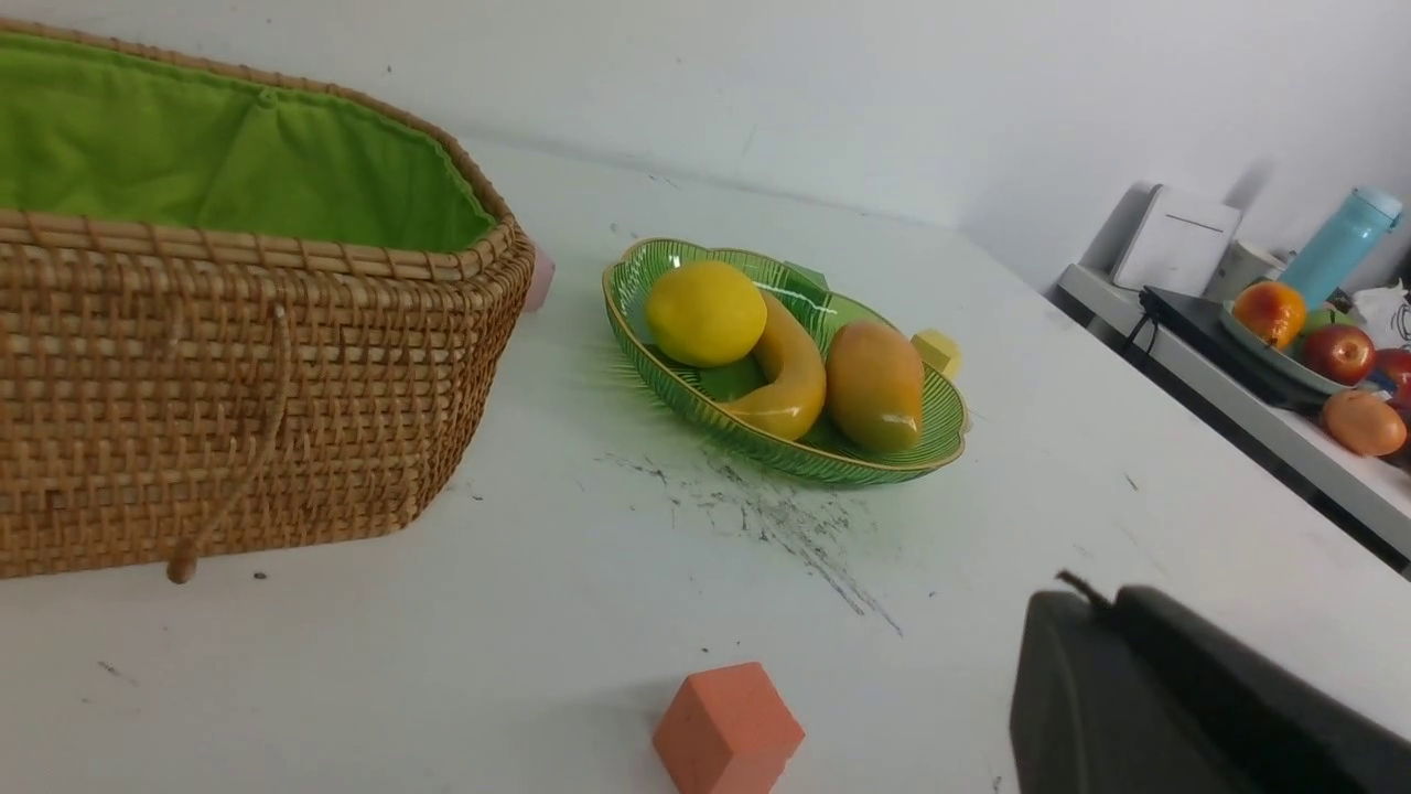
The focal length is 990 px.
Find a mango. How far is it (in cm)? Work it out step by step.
Pixel: (874, 367)
Opposite edges: (826, 385), (922, 387)
Size in the image = sqrt((922 - 826)**2 + (387 - 385)**2) = 96 px
Real size ~ 5.6 cm
Depth = focal length * real size / size in the image = 990 * 5.6 / 96 = 57.8 cm
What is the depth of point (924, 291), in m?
0.900
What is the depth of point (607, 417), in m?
0.534
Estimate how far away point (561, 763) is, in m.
0.350
